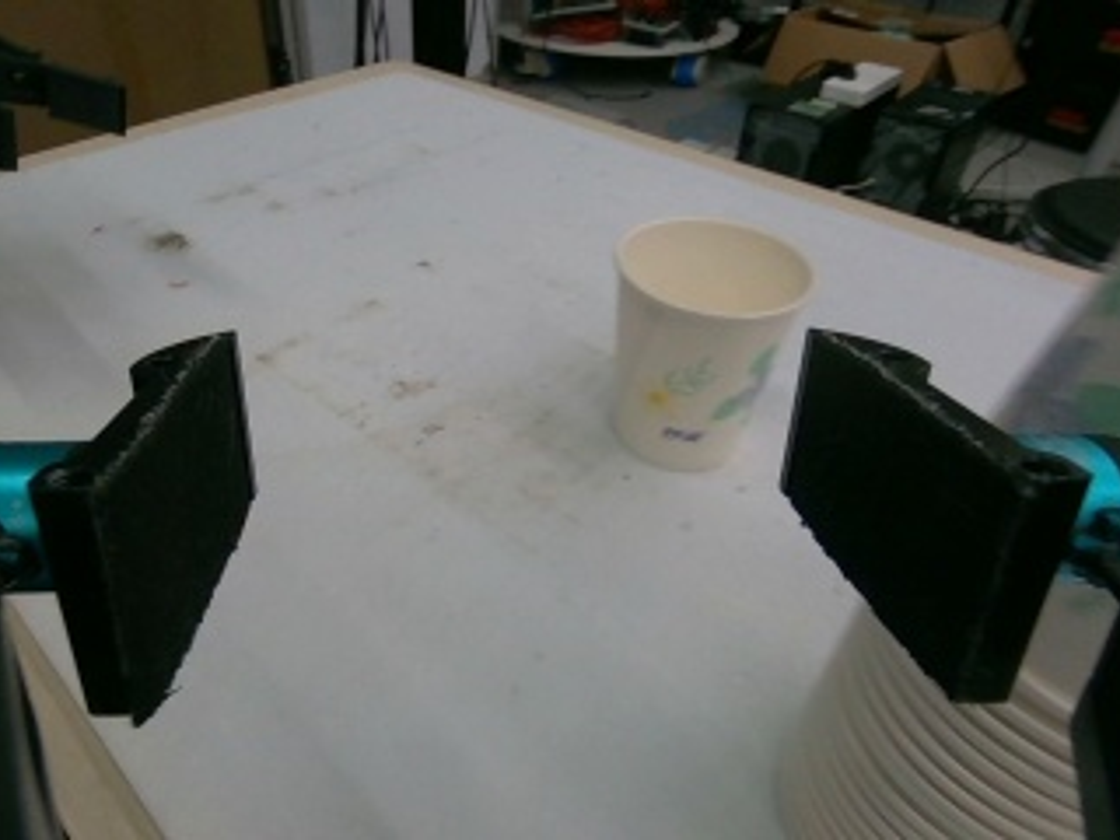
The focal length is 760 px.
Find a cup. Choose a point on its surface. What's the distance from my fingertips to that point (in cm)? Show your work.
Where the fingertips would meet: pixel (518, 463), depth ≈ 11.2 cm
Cup: pixel (712, 278), depth ≈ 30.6 cm
Ahead = object depth − fingertip depth = 30.6 − 11.2 = 19.4 cm
Right of the fingertips ≈ 9.3 cm
Down from the fingertips ≈ -6.3 cm
Total distance = √(ahead² + right² + down²) = √(19.4² + 9.3² + (-6.3)²) = 22.4 cm
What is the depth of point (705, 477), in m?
0.304
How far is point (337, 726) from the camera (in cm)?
22.5
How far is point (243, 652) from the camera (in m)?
0.244
